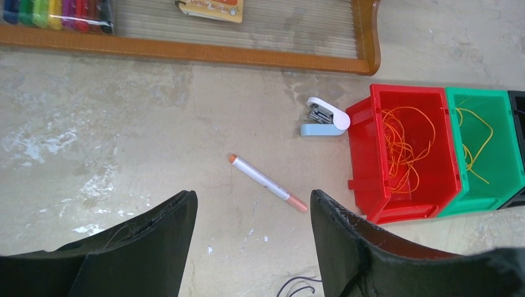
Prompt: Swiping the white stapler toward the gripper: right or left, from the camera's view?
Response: left

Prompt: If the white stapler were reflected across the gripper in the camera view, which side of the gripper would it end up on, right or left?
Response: left

